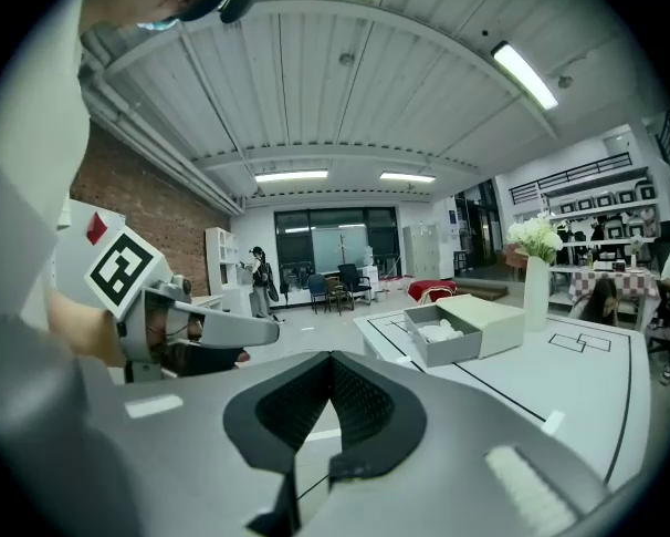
| straight-line distance the spot at pixel (227,299) to the box at (445,336) (meters) | 3.10 |
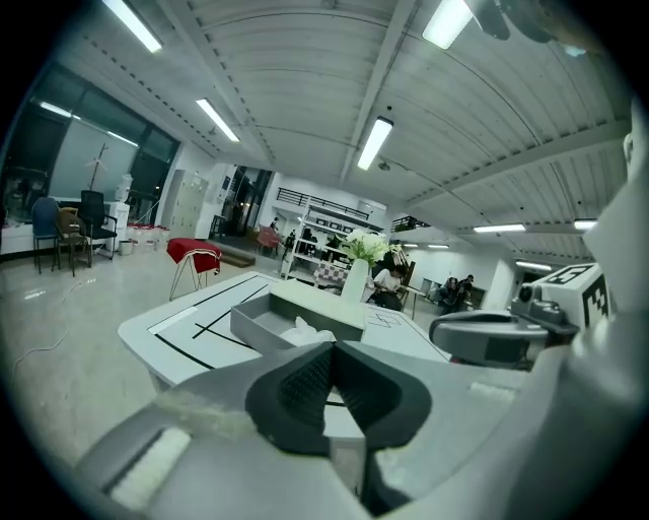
| straight-line distance the box at (266,319) to the spot at pixel (361,153) (meters) | 2.37 |
